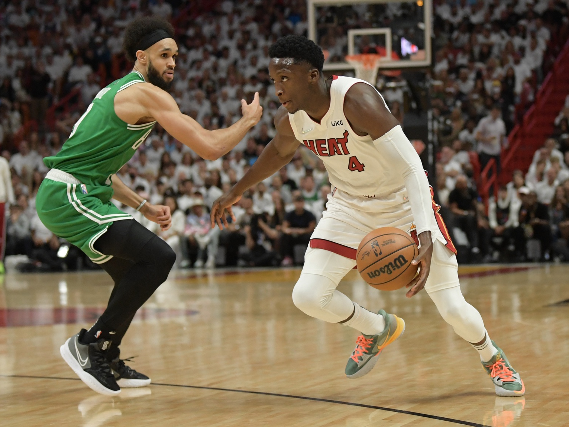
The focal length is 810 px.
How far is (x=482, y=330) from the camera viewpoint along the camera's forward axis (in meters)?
4.28

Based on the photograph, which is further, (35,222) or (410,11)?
(35,222)

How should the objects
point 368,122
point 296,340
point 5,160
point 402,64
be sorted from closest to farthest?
1. point 368,122
2. point 296,340
3. point 402,64
4. point 5,160

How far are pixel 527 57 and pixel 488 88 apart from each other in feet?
5.19

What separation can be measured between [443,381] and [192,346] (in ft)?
7.12

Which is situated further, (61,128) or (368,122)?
(61,128)

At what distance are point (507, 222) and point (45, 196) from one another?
1090 cm

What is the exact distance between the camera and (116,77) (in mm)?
19769

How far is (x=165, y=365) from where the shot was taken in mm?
5344

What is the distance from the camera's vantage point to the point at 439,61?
57.8 feet

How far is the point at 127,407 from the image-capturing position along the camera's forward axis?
4.20 m

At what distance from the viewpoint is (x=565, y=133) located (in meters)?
15.4

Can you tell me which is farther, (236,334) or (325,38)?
(325,38)

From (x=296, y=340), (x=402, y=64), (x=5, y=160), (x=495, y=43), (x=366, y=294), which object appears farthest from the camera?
(x=495, y=43)

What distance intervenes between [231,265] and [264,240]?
2.71 ft

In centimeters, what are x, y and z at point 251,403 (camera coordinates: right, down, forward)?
(-17, 99, 420)

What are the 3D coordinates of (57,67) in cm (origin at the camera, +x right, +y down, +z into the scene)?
(-572, -369, 2032)

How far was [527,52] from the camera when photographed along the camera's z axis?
17.9m

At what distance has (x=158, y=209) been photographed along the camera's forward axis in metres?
4.86

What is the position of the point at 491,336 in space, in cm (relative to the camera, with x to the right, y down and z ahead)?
(156, 93, 611)

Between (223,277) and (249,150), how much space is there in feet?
14.5

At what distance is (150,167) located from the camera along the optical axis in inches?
672

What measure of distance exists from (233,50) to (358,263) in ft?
53.9
